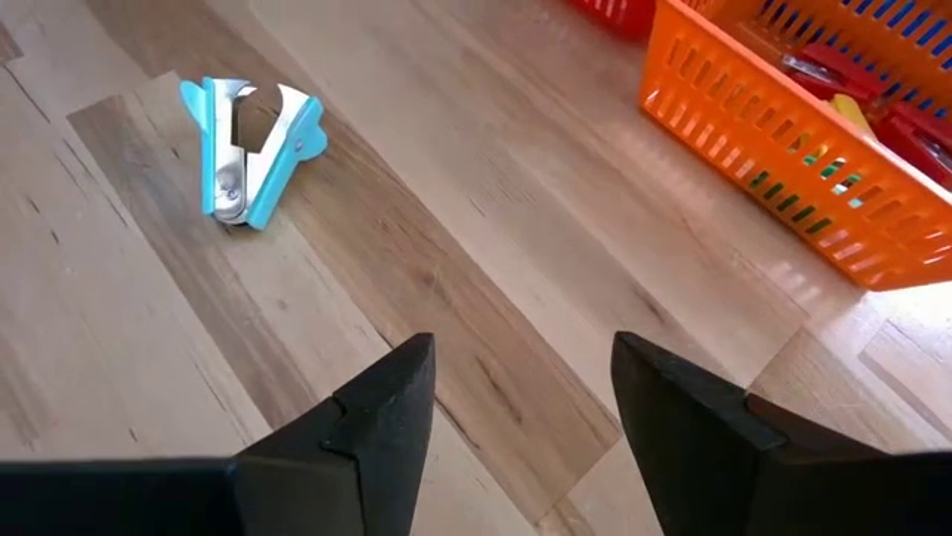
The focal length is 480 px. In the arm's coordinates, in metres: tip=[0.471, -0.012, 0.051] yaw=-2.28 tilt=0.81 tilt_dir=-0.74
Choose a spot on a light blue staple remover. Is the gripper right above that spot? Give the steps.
Light blue staple remover: pixel (246, 177)
Going straight down, the gripper lands at: (511, 400)
Gap right in the picture ≈ -0.096 m
Gap up in the picture ≈ 0.075 m
Picture right, in the arm's axes = (cos(yaw), sin(yaw)) = (cos(-2.28), sin(-2.28)) = (-0.651, -0.759)
Picture up, in the arm's axes = (-sin(yaw), cos(yaw)) = (0.759, -0.651)
Move = gap right * picture right + gap up * picture up = -0.096 * (-0.651, -0.759) + 0.075 * (0.759, -0.651) = (0.119, 0.024) m
New position = tip + move = (0.471, -0.012) + (0.119, 0.024) = (0.590, 0.012) m
Length of the move = sqrt(0.119^2 + 0.024^2) = 0.121 m
Lined up (within 0.02 m)? 0.121 >= 0.02, so no
